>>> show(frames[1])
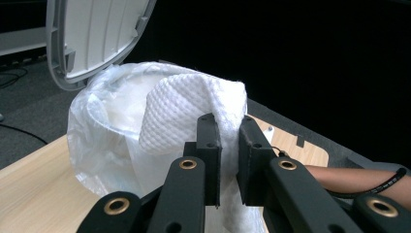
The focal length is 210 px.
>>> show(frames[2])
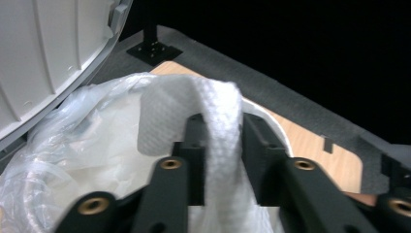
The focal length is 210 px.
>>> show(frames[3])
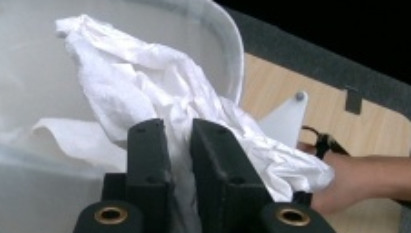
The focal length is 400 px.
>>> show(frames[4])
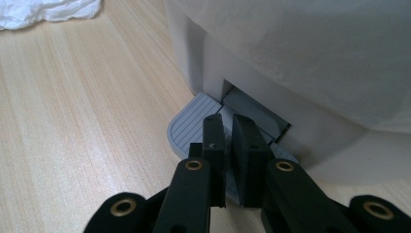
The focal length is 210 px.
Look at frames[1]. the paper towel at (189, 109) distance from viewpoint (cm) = 12.7
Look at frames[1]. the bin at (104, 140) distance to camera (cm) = 24.0
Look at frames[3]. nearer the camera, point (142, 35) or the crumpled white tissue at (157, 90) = crumpled white tissue at (157, 90)
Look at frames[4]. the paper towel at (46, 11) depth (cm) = 17.6
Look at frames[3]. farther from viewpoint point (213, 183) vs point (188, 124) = point (188, 124)
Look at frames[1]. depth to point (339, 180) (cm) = 42.4
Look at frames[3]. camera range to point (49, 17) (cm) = 30.8
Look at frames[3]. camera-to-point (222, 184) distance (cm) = 7.9
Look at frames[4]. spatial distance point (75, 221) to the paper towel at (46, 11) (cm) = 17.3
